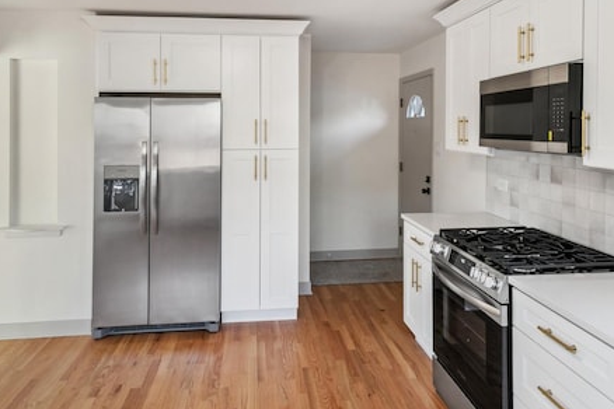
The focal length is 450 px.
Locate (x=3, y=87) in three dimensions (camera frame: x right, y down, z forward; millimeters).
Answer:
(-2296, -889, 3371)

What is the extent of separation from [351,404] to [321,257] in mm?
2865

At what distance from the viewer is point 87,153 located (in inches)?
137

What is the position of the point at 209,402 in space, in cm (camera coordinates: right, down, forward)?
(-55, 112, 267)

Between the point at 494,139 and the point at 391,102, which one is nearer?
the point at 494,139

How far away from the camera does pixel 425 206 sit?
471 cm

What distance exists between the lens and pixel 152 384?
9.38 feet

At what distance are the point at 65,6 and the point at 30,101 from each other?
2.60ft

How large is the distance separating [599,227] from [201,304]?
8.75ft

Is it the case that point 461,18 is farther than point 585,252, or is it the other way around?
point 461,18

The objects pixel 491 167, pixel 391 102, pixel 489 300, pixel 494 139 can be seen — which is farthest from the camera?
pixel 391 102

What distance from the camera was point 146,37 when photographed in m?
3.37

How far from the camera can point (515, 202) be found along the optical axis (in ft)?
10.1

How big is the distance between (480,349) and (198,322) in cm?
218

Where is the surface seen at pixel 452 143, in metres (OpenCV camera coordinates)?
(1.03, -0.44, 3.21)

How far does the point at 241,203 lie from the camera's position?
3637mm

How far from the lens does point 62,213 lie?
3.50 meters

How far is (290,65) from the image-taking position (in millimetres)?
3561

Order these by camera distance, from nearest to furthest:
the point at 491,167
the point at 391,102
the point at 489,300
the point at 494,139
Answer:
the point at 489,300
the point at 494,139
the point at 491,167
the point at 391,102

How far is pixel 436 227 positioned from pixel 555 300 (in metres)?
1.26

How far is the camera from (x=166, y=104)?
131 inches

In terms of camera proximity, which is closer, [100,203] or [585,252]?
[585,252]

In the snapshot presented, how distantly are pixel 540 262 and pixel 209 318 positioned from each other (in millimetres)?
2404
